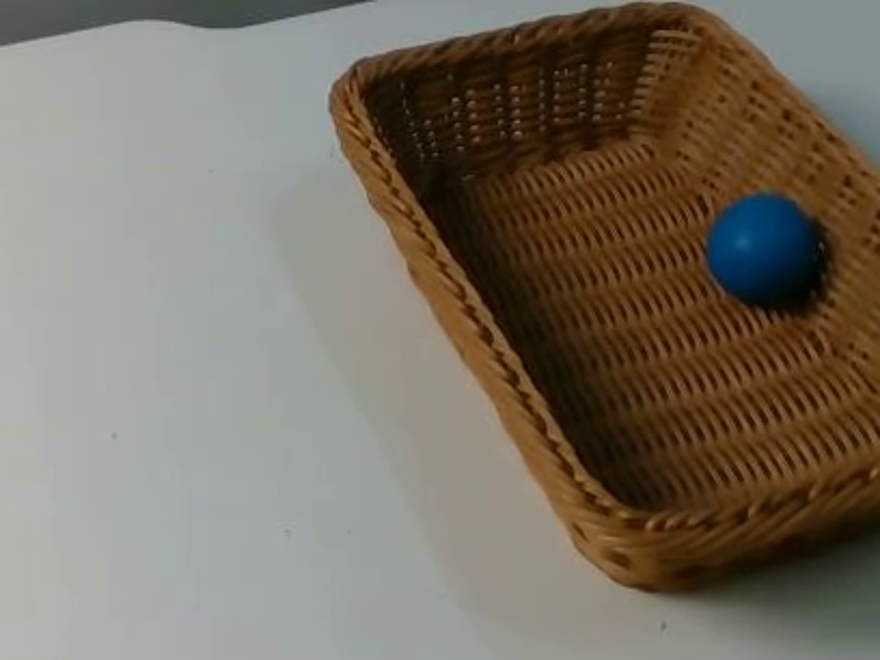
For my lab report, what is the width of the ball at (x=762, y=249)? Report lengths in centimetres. 5.3
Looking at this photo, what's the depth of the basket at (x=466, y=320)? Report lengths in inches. 19.2
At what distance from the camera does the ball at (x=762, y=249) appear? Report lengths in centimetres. 56.2
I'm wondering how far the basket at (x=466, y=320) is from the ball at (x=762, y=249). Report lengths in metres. 0.155
